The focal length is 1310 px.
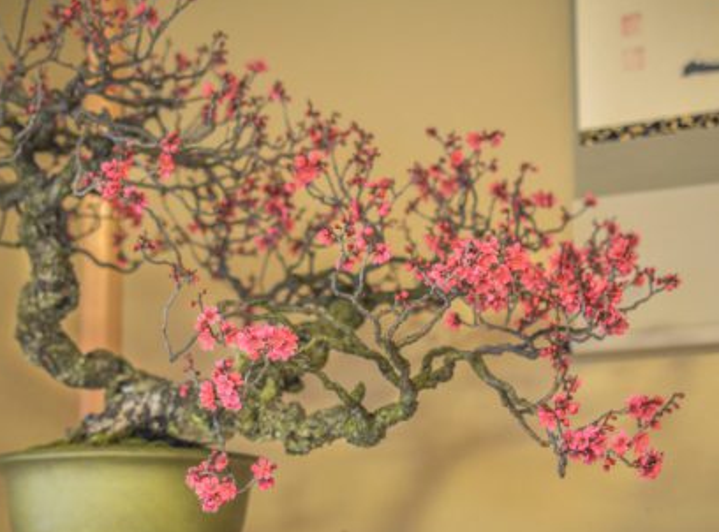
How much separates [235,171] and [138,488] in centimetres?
58

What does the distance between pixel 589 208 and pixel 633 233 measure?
14 cm

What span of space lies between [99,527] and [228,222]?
569 mm

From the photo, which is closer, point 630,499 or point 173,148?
point 173,148

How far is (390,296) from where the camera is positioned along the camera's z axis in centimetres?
224

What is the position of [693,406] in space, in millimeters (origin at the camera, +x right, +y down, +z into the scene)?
(614, 258, 2423)

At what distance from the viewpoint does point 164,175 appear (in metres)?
1.99

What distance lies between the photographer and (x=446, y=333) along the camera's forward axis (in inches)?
105

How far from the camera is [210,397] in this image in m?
1.84

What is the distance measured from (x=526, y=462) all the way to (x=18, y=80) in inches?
46.6

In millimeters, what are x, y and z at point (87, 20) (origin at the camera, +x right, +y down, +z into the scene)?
(-442, -399, 2128)

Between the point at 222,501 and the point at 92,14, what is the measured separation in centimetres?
81

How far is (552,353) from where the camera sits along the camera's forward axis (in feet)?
6.38

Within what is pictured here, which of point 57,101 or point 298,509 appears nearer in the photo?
point 57,101

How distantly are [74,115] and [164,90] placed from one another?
75 cm

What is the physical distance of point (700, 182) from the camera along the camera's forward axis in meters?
2.44

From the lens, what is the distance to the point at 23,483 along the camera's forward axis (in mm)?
2061

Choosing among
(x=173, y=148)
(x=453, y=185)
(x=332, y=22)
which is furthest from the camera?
(x=332, y=22)

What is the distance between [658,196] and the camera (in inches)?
97.4

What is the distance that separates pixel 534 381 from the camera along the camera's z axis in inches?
101

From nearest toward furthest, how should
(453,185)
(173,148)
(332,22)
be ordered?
(173,148) < (453,185) < (332,22)

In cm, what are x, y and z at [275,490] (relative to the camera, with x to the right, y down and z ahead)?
(-18, 48, 277)

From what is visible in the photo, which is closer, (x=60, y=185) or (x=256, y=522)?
(x=60, y=185)
